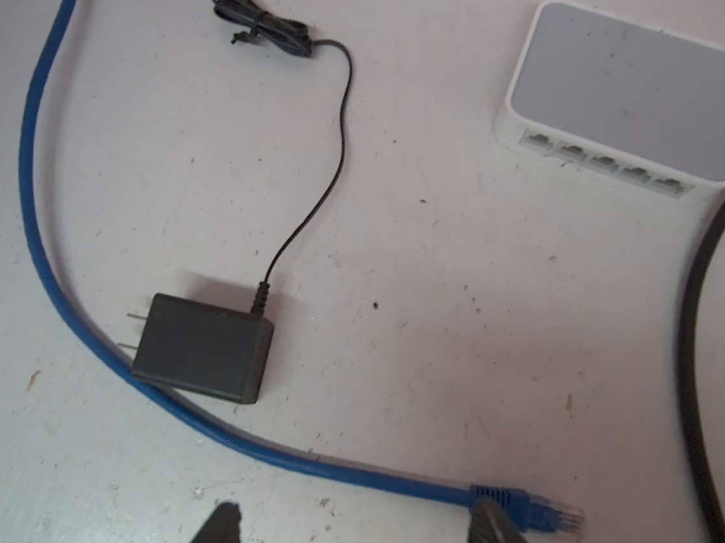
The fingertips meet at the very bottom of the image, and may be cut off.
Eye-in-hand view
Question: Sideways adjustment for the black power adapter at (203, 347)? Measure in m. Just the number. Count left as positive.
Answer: +0.057

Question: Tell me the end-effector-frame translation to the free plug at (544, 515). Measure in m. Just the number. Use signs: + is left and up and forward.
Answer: (-0.082, -0.072, +0.053)

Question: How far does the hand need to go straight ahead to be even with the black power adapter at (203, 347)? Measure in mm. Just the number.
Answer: 86

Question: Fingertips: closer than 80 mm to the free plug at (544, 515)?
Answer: no

